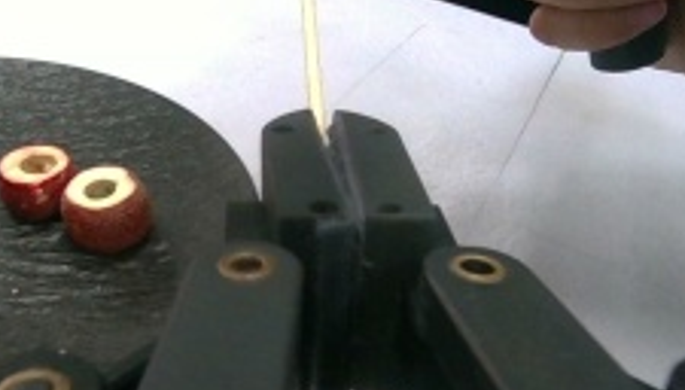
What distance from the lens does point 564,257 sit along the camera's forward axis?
0.291 metres

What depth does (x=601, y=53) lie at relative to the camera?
0.244 meters

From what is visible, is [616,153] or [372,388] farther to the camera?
[616,153]

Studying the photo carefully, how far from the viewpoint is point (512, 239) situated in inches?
11.53

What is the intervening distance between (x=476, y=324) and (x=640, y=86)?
1.396 ft

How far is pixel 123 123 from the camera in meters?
0.271

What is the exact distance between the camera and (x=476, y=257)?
86mm

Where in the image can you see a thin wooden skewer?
(312,16)

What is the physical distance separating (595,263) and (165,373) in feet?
0.860

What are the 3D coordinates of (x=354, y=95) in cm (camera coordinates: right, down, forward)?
(0.6, -5.4, 37.0)

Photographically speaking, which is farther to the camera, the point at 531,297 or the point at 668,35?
the point at 668,35

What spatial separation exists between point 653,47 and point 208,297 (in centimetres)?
21.5

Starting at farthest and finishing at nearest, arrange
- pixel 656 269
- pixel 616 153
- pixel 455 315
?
pixel 616 153, pixel 656 269, pixel 455 315

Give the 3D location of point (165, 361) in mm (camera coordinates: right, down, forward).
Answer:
(-17, 16, 63)

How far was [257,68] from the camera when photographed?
375 millimetres

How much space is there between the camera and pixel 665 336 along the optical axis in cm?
26.3

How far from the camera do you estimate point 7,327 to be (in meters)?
0.188

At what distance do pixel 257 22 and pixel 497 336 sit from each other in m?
0.383
